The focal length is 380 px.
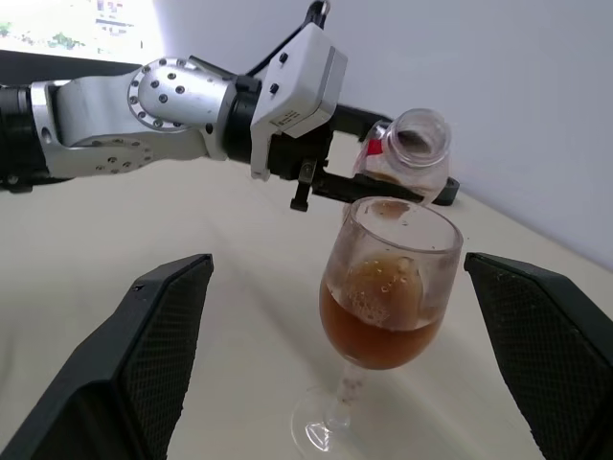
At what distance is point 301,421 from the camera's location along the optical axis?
10.39 inches

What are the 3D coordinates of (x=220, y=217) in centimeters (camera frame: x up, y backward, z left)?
(1.8, -48.3, 10.5)

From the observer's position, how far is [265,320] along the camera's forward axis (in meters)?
0.343

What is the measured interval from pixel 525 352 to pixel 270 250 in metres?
0.367

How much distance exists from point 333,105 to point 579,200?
547 mm

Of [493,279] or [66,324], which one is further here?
[66,324]

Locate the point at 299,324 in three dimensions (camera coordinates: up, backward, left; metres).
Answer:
(-0.085, -0.346, 0.003)

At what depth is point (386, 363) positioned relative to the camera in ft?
0.612

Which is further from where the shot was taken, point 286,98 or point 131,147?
point 131,147

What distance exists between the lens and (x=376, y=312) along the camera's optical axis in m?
0.174

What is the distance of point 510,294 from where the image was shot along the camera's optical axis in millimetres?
84

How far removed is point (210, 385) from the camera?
277 mm

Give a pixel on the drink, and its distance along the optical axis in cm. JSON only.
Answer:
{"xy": [381, 326], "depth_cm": 17.5}

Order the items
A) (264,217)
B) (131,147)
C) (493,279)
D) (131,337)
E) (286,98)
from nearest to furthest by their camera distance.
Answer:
(131,337)
(493,279)
(286,98)
(131,147)
(264,217)

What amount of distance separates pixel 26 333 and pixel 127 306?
0.958 ft

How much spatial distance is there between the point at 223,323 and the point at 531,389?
0.935 ft

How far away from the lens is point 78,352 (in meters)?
0.062

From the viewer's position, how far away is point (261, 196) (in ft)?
1.805
